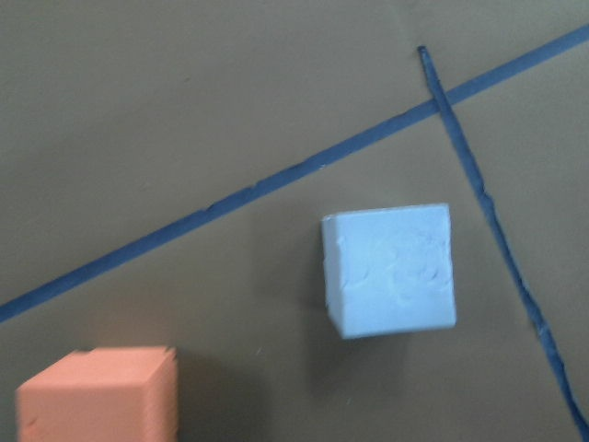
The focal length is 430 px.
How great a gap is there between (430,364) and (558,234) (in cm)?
12.1

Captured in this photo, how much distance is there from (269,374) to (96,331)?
0.112 m

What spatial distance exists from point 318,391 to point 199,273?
10.8 centimetres

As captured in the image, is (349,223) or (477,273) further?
(477,273)

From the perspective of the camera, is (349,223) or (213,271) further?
(213,271)

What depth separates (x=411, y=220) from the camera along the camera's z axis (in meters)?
0.220

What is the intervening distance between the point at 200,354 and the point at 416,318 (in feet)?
0.448

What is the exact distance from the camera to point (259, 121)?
0.272m

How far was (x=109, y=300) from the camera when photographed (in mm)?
268

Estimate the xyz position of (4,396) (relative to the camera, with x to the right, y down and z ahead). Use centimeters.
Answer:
(-18.1, 10.8, 26.5)

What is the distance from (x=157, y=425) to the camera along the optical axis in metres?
0.225

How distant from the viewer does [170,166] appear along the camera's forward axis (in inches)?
10.60

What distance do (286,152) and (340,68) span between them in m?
0.064

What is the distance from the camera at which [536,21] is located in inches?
11.07

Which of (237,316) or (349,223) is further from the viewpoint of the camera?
(237,316)

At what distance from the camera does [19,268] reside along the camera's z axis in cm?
26.5

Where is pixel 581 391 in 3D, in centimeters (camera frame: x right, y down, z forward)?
(19.3, 11.3, 28.7)

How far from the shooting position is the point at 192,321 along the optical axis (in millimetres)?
270

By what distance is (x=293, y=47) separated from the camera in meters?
0.273

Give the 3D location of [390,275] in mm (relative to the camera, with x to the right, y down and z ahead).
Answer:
(49, 27, 219)

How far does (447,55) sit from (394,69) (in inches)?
1.44
